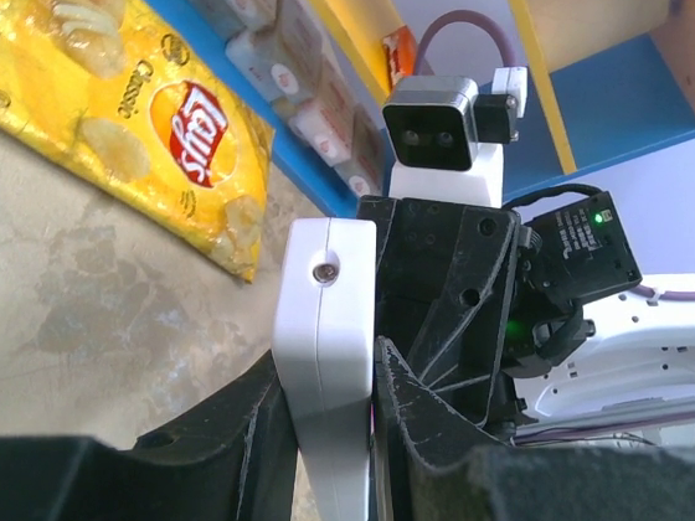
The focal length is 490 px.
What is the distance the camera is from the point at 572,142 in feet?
1.74

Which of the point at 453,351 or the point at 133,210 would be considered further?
the point at 133,210

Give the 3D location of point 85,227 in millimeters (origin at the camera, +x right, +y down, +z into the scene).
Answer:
(-160, -20, 300)

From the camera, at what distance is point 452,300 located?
20.4 centimetres

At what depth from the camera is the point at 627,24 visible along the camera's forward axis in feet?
1.37

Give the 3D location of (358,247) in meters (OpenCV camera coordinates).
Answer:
(0.002, -0.003, 0.104)

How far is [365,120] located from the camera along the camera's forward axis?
595 millimetres

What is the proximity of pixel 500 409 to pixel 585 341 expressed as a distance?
21.8 centimetres

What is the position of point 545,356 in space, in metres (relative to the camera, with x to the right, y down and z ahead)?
(0.141, 0.068, 0.337)

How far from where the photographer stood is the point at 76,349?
273 millimetres

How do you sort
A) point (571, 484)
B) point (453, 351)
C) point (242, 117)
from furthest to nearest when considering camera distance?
point (242, 117)
point (453, 351)
point (571, 484)

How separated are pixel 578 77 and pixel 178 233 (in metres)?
0.49

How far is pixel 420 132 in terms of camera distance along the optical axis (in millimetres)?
233

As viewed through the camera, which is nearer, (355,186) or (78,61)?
(78,61)

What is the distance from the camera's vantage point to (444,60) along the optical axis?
73.6 centimetres

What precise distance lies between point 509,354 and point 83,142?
12.26 inches

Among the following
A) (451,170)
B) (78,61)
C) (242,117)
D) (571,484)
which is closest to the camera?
(571,484)

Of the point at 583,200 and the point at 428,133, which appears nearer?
the point at 428,133

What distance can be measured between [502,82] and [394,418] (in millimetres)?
196

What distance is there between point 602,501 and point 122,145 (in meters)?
0.35

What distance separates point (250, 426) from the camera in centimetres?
8.0

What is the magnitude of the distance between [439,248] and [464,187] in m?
0.04

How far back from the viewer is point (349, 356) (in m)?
0.10
